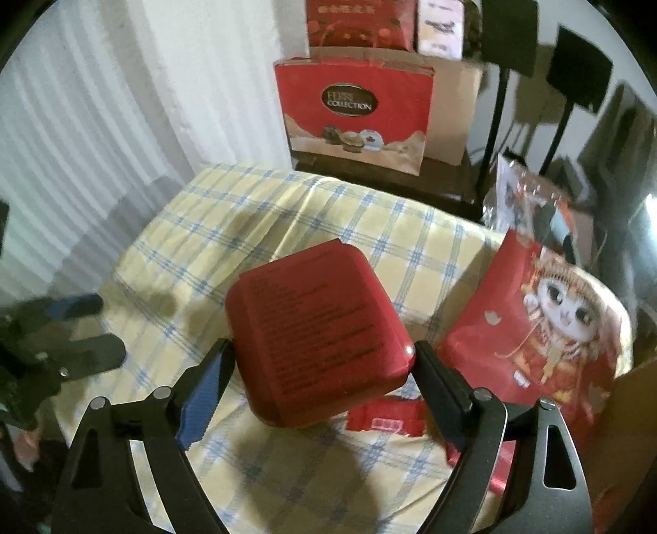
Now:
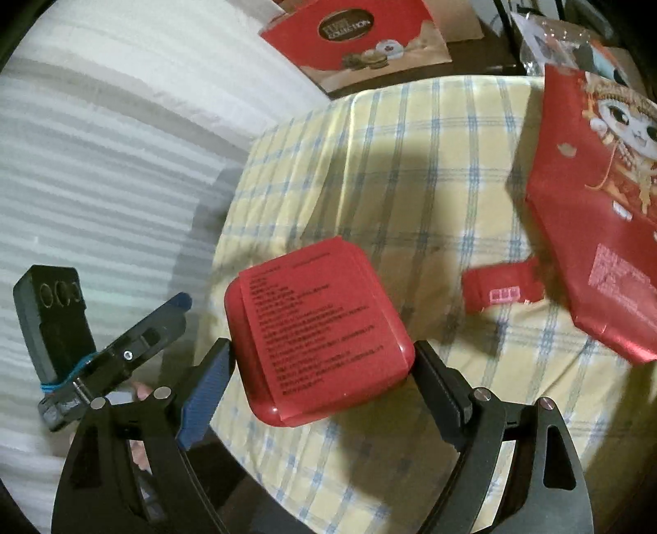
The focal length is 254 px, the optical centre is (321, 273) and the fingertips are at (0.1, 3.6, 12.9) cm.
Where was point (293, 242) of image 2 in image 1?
[197, 297]
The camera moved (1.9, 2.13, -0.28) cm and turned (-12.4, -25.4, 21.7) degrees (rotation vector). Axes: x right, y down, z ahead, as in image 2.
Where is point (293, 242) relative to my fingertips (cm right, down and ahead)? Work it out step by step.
In image 1: (197, 297)
Lens distortion: too large to triangulate
Estimated depth ≈ 21.7 cm
Right of the camera = (x - centre x) · depth / focal length = (293 - 321) · 21.7 / 254 = -2.4 cm
Down from the camera = (y - centre y) · depth / focal length = (242 - 273) · 21.7 / 254 = -2.6 cm
From the fingertips = (right, down, depth) - fingertips = (-2.4, -2.6, 21.7) - (0.1, 3.6, 12.9) = (-2.5, -6.2, 8.8) cm
Would the fingertips close on that exact spot? no
